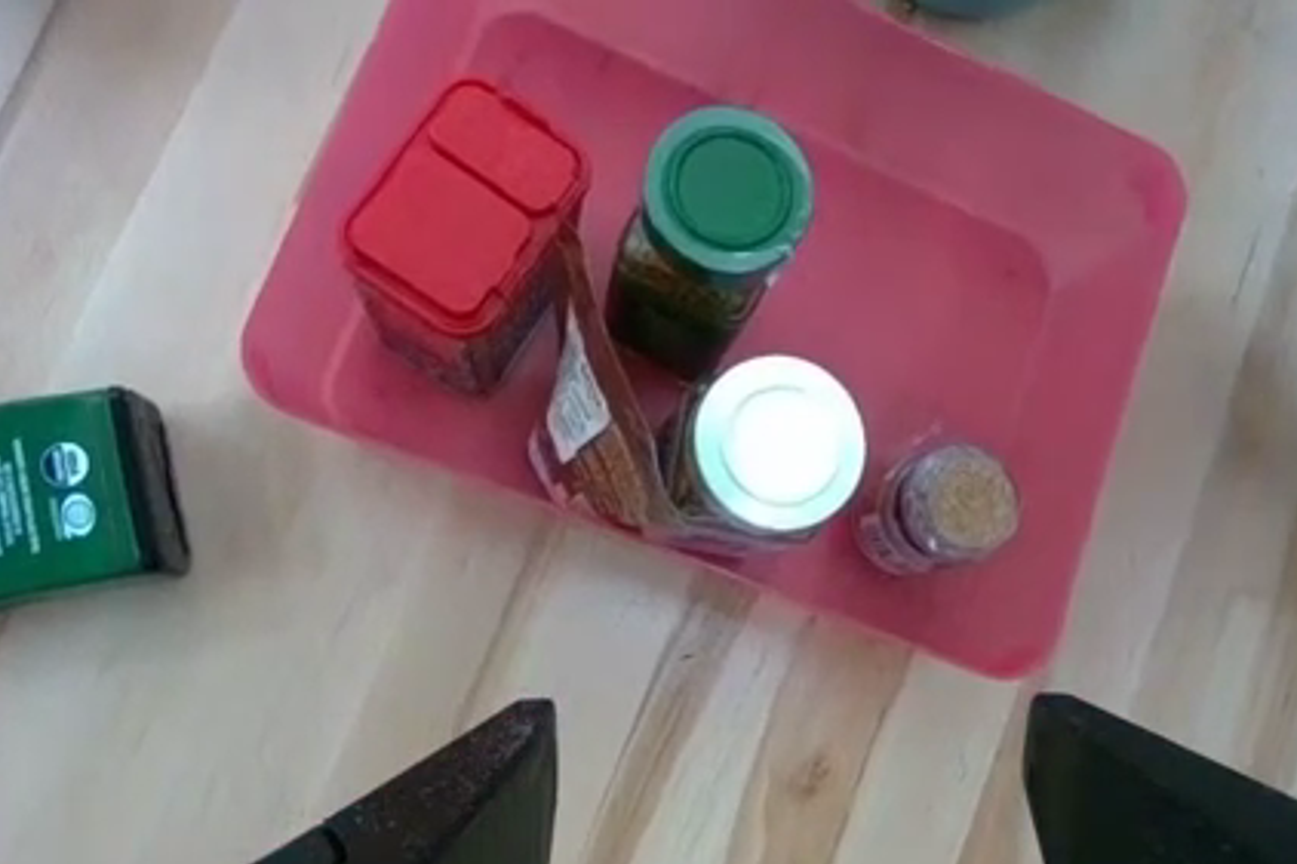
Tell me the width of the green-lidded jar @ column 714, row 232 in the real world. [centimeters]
It measures about 3.8 cm.
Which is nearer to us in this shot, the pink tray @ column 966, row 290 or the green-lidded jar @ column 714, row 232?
The green-lidded jar sits closer.
